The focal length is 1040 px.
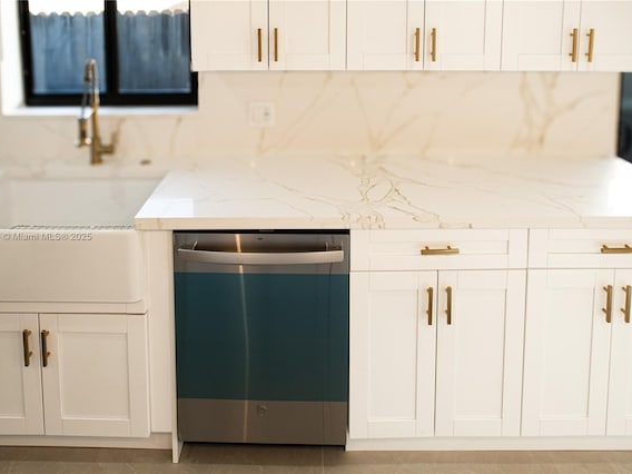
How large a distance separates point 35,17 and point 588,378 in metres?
2.43

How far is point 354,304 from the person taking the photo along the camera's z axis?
10.3ft

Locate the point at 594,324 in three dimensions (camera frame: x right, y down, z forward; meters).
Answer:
(0.85, 0.26, 3.17)

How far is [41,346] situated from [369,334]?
3.26 ft

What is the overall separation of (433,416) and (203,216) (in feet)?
3.12

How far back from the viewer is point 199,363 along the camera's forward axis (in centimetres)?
317

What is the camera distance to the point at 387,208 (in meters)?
3.14

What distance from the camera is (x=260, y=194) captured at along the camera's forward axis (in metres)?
3.32

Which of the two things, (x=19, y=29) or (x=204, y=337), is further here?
(x=19, y=29)

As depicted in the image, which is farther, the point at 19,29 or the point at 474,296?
the point at 19,29

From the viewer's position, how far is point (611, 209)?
3.12 meters

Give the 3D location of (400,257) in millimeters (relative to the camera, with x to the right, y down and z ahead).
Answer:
(250, 61, 3099)

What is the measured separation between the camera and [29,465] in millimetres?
3217

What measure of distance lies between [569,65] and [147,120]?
5.08 feet

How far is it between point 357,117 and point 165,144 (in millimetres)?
736

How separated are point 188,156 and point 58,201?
51cm

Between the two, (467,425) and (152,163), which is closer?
(467,425)

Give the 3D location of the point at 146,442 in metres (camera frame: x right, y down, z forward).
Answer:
(-0.54, 0.66, 3.33)

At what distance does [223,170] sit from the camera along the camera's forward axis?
3.69m

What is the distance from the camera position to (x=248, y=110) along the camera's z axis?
390cm

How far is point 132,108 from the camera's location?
4051mm
